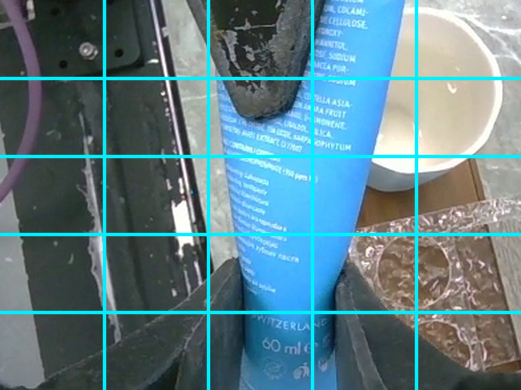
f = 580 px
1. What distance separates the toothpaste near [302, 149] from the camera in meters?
0.116
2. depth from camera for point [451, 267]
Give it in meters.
0.288
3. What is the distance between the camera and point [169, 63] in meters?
0.425
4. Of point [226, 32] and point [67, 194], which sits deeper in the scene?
point [67, 194]
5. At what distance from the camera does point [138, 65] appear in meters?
0.425
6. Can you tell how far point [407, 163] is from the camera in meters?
0.377
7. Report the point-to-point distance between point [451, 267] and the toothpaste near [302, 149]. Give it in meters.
0.199
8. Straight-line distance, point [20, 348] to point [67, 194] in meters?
0.109
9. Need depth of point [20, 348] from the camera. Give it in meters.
0.405
